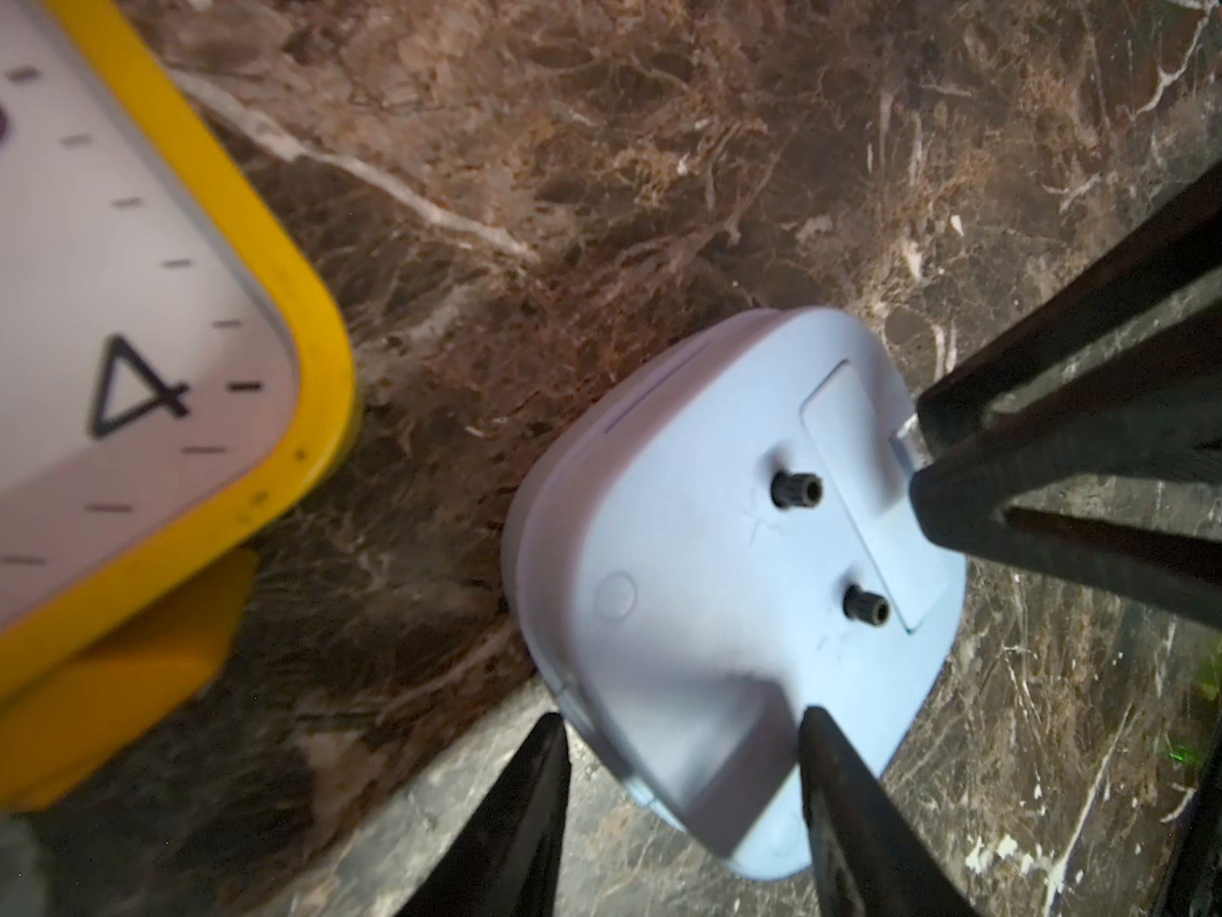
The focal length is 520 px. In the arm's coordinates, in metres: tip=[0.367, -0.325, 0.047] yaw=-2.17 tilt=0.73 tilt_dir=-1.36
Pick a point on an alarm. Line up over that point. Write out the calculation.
Alarm: at (713, 571)
Going straight down, the gripper lands at: (679, 736)
Gap right in the image ≈ 0.000 m
Gap up in the image ≈ 0.030 m
Image right, in the arm's axes = (cos(yaw), sin(yaw)) = (cos(-2.17), sin(-2.17)) = (-0.564, -0.826)
Image up, in the arm's axes = (-sin(yaw), cos(yaw)) = (0.826, -0.564)
Move = gap right × image right + gap up × image up = 0.000 × (-0.564, -0.826) + 0.030 × (0.826, -0.564) = (0.025, -0.017) m
New position = tip + move = (0.367, -0.325) + (0.025, -0.017) = (0.392, -0.342) m
Length of the move = √(0.025² + (-0.017)²) = 0.030 m
Lined up already (within 0.02 m)? 0.030 ≥ 0.02, so no
